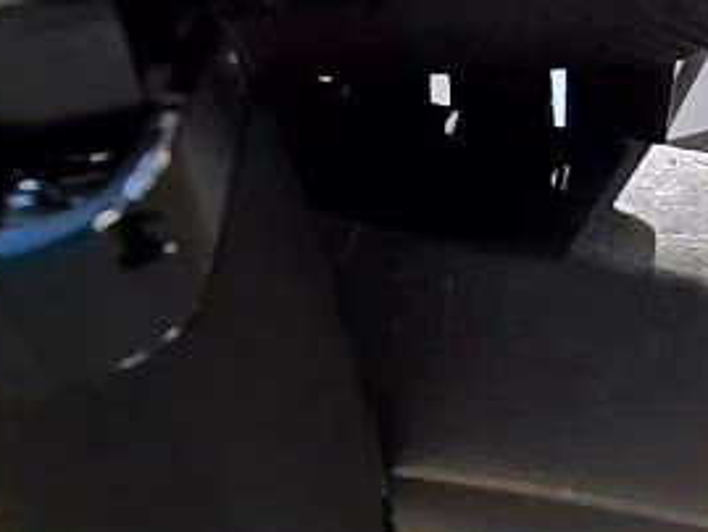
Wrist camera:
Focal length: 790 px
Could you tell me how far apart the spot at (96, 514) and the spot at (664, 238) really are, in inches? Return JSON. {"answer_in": 2.3}
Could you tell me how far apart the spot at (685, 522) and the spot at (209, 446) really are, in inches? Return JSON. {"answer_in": 2.0}
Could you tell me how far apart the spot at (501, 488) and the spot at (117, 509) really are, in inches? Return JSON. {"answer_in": 1.5}
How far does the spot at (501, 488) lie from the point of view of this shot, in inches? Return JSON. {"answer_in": 3.2}
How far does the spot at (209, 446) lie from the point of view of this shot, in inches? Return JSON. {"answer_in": 2.4}
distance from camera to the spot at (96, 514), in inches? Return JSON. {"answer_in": 2.5}
